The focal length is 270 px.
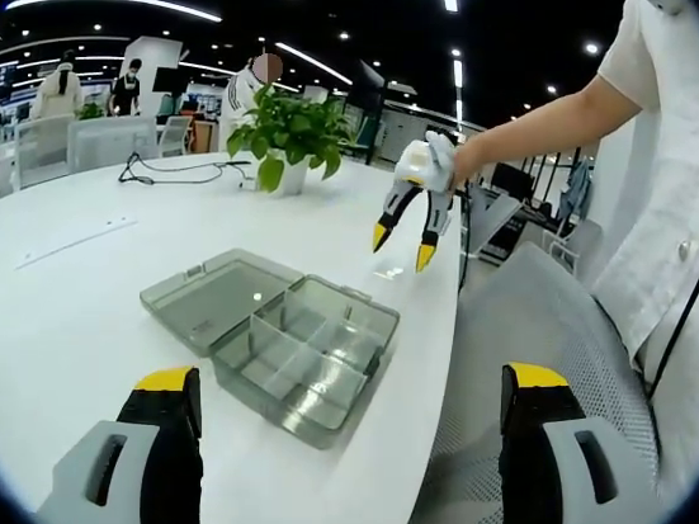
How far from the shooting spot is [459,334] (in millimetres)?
352

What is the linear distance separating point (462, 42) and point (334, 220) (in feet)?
13.299

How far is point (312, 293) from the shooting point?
0.308m

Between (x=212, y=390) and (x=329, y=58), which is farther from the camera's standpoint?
(x=329, y=58)

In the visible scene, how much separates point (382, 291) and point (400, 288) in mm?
36

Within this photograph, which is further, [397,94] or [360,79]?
[397,94]

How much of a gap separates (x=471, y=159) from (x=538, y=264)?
0.621 feet

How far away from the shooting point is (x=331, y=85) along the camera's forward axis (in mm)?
4753

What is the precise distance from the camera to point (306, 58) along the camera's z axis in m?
4.065

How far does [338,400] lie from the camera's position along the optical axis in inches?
8.48

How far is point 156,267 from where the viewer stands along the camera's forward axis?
300 millimetres

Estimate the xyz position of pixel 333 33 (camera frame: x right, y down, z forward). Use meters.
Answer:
(-0.269, -3.771, 3.220)

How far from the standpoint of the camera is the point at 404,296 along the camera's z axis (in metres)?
0.402

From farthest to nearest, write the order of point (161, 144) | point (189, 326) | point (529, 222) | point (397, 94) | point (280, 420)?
point (397, 94) → point (529, 222) → point (161, 144) → point (189, 326) → point (280, 420)

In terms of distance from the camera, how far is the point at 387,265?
1.568ft

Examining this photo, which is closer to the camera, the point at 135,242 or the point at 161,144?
the point at 135,242

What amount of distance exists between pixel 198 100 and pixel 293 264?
5122 mm

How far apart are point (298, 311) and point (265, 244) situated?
0.188 m

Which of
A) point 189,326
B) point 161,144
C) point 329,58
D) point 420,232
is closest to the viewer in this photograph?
point 189,326

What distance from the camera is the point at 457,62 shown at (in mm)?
3214

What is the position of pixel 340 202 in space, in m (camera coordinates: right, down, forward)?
(-0.027, -0.179, 0.787)

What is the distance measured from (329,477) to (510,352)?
224mm

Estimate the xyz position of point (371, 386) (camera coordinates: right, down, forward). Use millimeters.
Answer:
(21, 121, 239)
